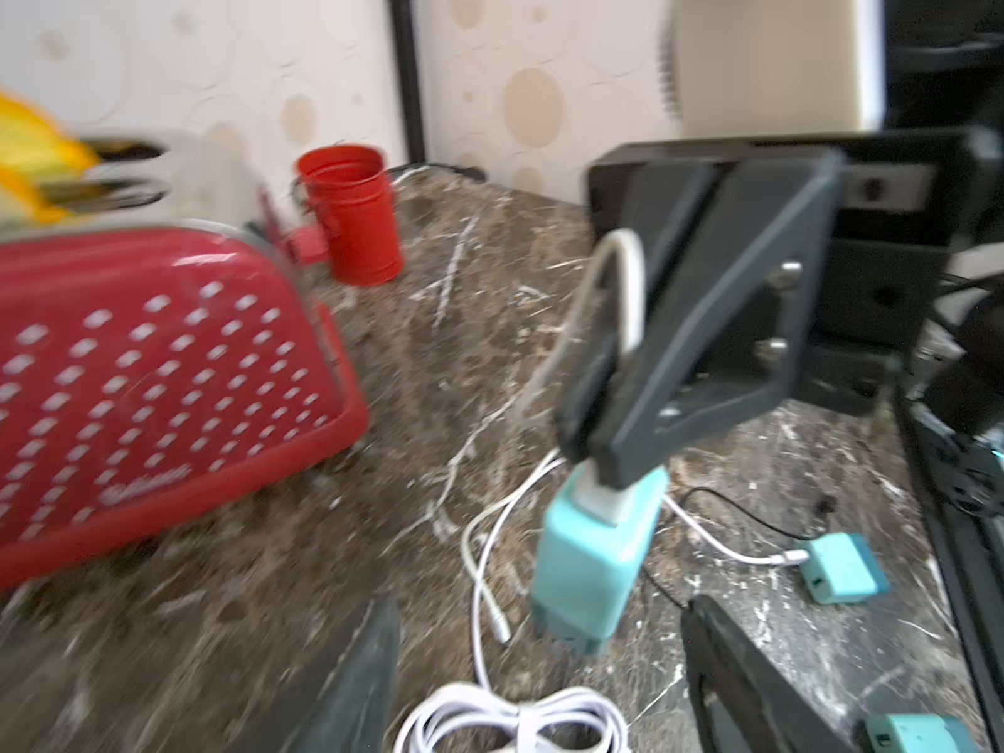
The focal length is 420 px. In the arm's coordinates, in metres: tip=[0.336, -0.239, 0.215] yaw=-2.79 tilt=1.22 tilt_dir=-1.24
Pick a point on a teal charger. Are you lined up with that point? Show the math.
Teal charger: pixel (585, 574)
Where the gripper would land, going straight down: (520, 722)
Error right in the image ≈ 0.012 m
Error up in the image ≈ 0.010 m
Image right, in the arm's axes = (cos(yaw), sin(yaw)) = (cos(-2.79), sin(-2.79)) = (-0.939, -0.344)
Image up, in the arm's axes = (-sin(yaw), cos(yaw)) = (0.344, -0.939)
Move = error right × image right + error up × image up = 0.012 × (-0.939, -0.344) + 0.010 × (0.344, -0.939) = (-0.008, -0.014) m
Target = tip + move = (0.336, -0.239) + (-0.008, -0.014) = (0.328, -0.253) m
Length of the move = √((-0.008)² + (-0.014)²) = 0.016 m
Lined up (within 0.02 m)? 0.016 < 0.02, so yes
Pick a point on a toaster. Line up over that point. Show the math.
Toaster: pixel (135, 390)
Where the gripper would land, going straight down: (520, 722)
Error right in the image ≈ -0.219 m
Error up in the image ≈ 0.126 m
Image right, in the arm's axes = (cos(yaw), sin(yaw)) = (cos(-2.79), sin(-2.79)) = (-0.939, -0.344)
Image up, in the arm's axes = (-sin(yaw), cos(yaw)) = (0.344, -0.939)
Move = error right × image right + error up × image up = -0.219 × (-0.939, -0.344) + 0.126 × (0.344, -0.939) = (0.249, -0.043) m
Target = tip + move = (0.336, -0.239) + (0.249, -0.043) = (0.585, -0.282) m
Length of the move = √(0.249² + (-0.043)²) = 0.253 m
Already lined up (within 0.02 m)? 0.253 ≥ 0.02, so no
